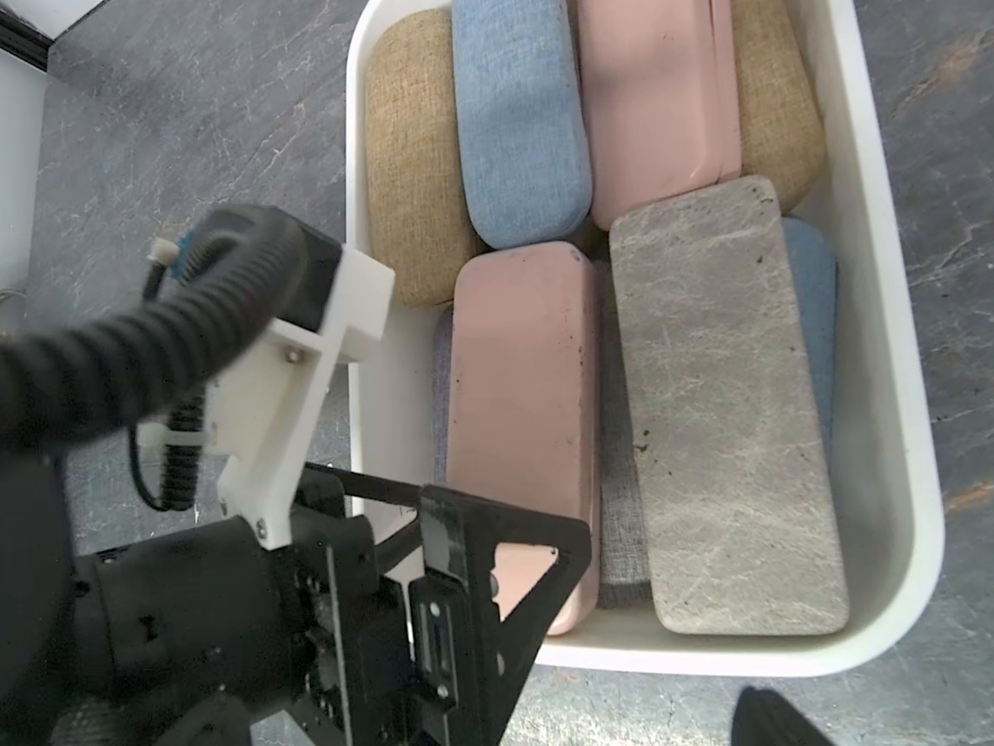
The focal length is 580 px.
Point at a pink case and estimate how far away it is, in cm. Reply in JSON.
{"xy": [654, 5], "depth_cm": 25.6}
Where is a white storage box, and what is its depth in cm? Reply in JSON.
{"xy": [631, 649], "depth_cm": 23.1}
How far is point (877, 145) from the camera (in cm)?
20.9
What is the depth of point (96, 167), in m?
0.628
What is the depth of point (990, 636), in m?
0.232
